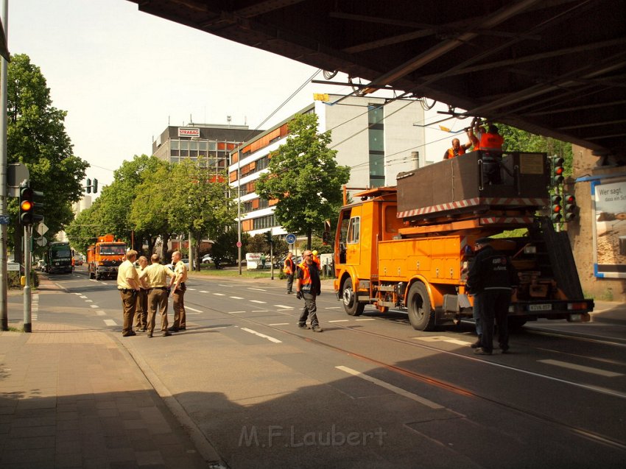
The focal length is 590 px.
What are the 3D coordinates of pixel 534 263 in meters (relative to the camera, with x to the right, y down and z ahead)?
(4.06, 0.53, 10.90)

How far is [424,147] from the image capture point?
7194 cm

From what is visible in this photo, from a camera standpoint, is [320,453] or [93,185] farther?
[93,185]

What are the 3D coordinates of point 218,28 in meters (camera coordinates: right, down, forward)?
(-1.55, -3.37, 9.71)

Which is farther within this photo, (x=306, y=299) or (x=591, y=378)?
(x=306, y=299)

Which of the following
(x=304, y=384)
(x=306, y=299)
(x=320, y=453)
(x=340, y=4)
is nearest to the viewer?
(x=320, y=453)

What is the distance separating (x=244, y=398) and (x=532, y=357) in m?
4.76

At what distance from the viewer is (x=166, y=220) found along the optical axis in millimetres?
67875

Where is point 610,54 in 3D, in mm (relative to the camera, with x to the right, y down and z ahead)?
(5757, -3487, 11477)

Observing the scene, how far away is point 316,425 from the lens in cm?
552

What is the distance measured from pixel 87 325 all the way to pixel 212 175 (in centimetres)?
4635

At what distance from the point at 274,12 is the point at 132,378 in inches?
248

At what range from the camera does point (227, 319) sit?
51.4 feet

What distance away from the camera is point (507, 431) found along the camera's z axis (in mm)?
5250

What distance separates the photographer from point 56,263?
65.8m

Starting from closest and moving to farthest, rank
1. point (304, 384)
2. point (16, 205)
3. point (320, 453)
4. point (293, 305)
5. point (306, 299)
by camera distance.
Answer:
point (320, 453) → point (304, 384) → point (306, 299) → point (293, 305) → point (16, 205)

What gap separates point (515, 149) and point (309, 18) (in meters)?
36.0

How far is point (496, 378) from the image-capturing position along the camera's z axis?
750cm

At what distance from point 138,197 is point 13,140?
38.8 metres

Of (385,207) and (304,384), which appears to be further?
(385,207)

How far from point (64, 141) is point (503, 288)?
1207 inches

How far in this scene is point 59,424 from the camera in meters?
5.39

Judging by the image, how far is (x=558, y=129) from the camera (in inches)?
623
